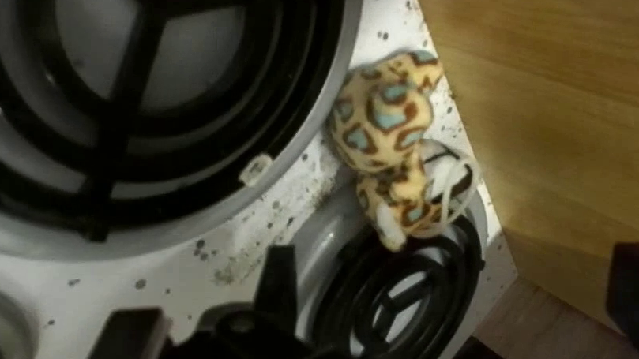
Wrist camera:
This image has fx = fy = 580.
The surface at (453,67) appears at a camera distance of 21 centimetres.
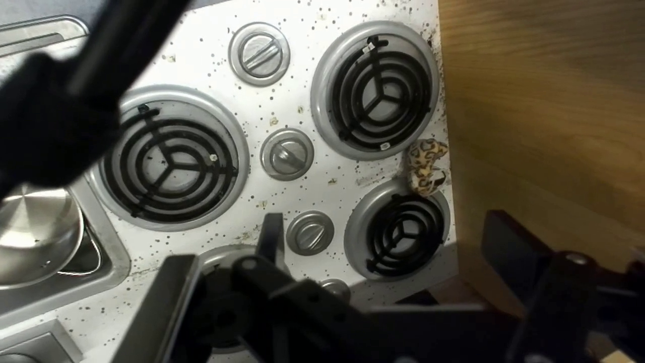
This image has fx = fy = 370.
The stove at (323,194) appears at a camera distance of 39 centimetres.
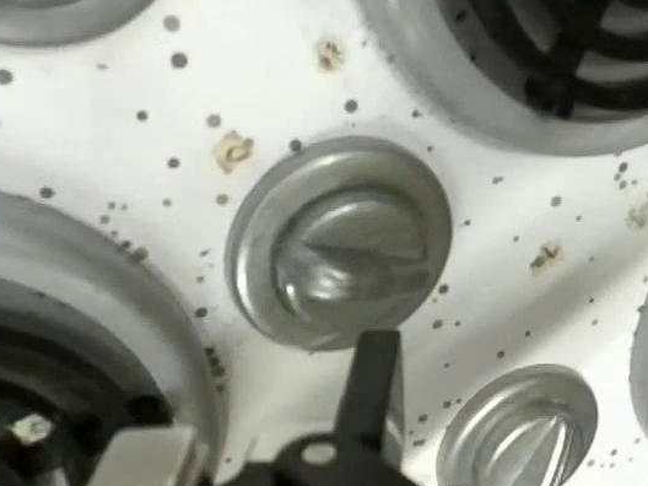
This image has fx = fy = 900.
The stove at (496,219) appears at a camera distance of 22 centimetres.
